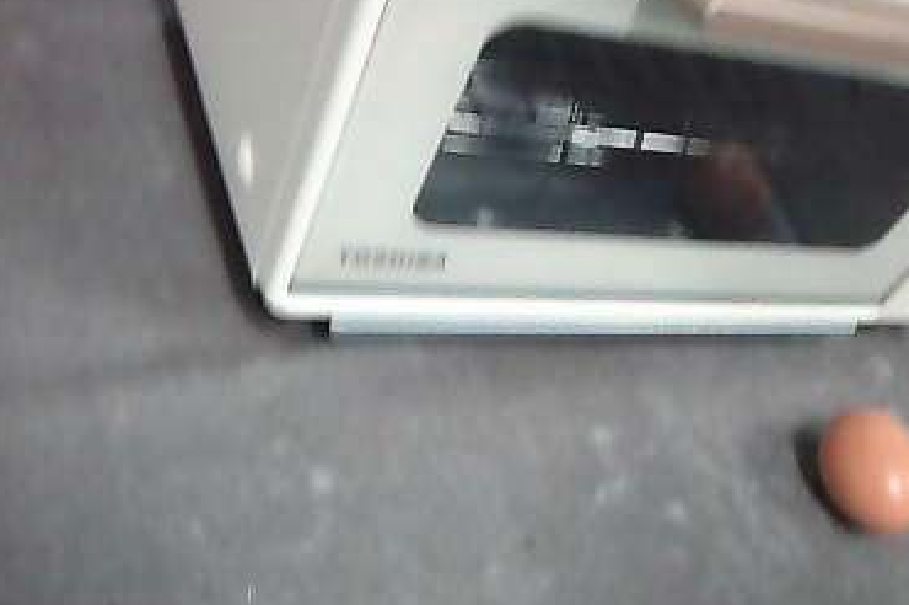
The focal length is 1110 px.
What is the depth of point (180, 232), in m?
0.434
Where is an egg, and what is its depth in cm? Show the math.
Location: (873, 470)
Edge pixels: (874, 411), (874, 529)
Size in the image = 529 − 411 = 118 px
True size ≈ 5.5 cm
Distance from the camera = focal length × true size ÷ size in the image = 1110 × 5.5 ÷ 118 = 51.7 cm
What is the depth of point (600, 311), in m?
0.462
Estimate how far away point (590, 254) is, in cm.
43.1
